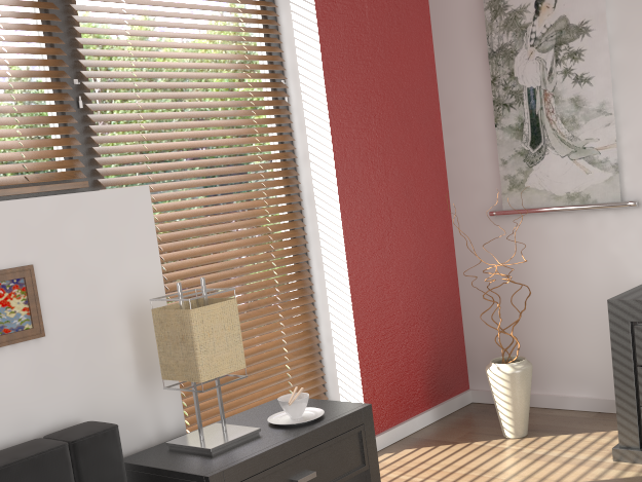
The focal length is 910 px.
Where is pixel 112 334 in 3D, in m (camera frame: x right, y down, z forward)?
(-0.61, 0.28, 2.73)

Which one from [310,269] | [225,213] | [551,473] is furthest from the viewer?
[310,269]

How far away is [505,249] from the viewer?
162 inches

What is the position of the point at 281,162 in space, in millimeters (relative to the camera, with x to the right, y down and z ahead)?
(-154, -312, 3720)

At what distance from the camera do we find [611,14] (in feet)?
12.0

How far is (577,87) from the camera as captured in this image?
12.4 feet

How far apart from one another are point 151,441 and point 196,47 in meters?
1.43

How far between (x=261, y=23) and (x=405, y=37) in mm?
738

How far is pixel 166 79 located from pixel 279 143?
58cm

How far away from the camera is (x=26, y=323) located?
8.29 feet

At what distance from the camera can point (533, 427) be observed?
150 inches

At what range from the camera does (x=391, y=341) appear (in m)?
3.90

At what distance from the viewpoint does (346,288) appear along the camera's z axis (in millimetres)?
3718

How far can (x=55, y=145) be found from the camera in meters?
2.94

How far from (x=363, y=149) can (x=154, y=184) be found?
3.14 ft

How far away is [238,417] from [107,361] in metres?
0.49

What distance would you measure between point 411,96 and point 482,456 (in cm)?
161

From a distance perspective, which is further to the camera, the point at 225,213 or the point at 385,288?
the point at 385,288

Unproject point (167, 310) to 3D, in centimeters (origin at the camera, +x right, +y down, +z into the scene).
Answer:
(-44, 20, 264)

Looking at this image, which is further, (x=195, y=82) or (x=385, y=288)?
(x=385, y=288)

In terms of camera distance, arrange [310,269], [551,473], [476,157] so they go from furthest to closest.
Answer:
1. [476,157]
2. [310,269]
3. [551,473]

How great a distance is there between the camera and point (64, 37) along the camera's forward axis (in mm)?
3029
